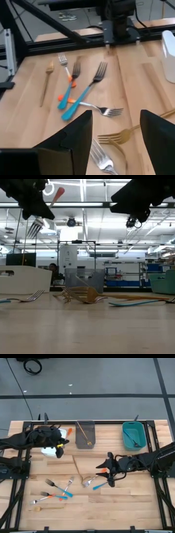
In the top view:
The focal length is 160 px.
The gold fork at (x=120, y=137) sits 21 cm from the gripper's fingertips.
